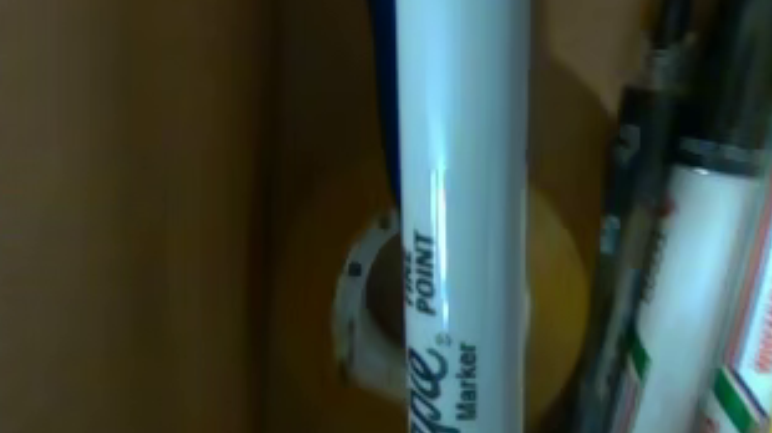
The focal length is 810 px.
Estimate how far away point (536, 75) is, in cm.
14.5
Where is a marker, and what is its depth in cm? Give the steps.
Pixel: (715, 177)
Opposite edges: (648, 272), (727, 292)
Apparent size = √((727 - 648)² + (292 - 272)²) = 81 px
Physical size ≈ 1.4 cm
Distance = focal length · physical size / apparent size = 810 · 1.4 / 81 = 14.0 cm
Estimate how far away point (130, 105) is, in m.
0.084
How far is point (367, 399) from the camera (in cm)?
14.9
